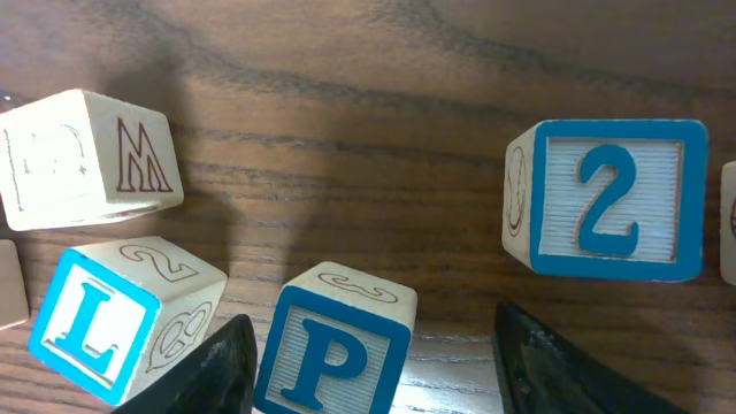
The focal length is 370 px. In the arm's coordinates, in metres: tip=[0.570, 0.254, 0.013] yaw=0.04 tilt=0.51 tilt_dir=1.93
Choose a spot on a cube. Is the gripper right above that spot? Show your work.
Cube: at (604, 179)
Going straight down, the gripper lands at: (363, 342)
Gap right in the image ≈ 0.050 m
Gap up in the image ≈ 0.038 m
Image right, in the arm's axes = (cos(yaw), sin(yaw)) = (cos(0.04), sin(0.04)) = (0.999, 0.040)
Image up, in the arm's axes = (-sin(yaw), cos(yaw)) = (-0.040, 0.999)
Move = gap right * image right + gap up * image up = 0.050 * (0.999, 0.040) + 0.038 * (-0.040, 0.999) = (0.048, 0.040) m
Target = tip + move = (0.570, 0.254) + (0.048, 0.040) = (0.618, 0.294) m
Length of the move = sqrt(0.048^2 + 0.040^2) = 0.062 m
Lined up (within 0.02 m)? 0.062 >= 0.02, so no
